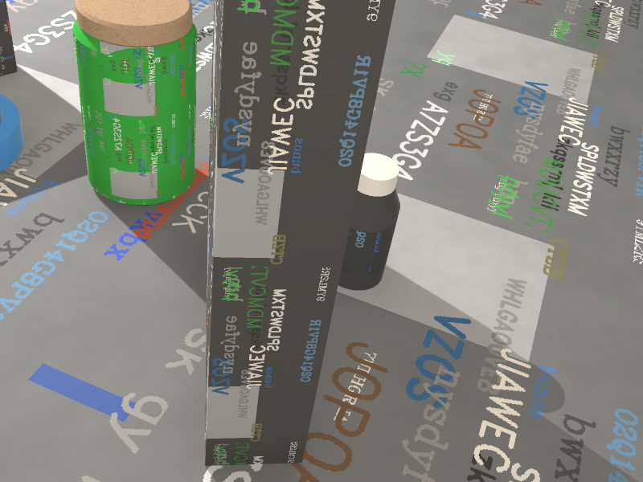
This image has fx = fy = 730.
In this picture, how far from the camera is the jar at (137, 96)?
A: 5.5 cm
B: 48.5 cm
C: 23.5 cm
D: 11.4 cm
B
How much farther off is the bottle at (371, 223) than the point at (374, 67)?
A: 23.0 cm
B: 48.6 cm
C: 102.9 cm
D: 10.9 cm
A
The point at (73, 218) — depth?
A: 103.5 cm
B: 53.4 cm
B
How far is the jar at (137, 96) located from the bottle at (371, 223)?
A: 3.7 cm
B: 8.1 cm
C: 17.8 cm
C
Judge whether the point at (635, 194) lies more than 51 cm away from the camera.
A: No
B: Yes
B
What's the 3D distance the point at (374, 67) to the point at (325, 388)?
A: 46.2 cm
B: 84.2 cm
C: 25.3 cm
C
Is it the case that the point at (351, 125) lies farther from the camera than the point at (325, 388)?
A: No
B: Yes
A
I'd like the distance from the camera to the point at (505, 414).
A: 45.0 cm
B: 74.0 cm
A
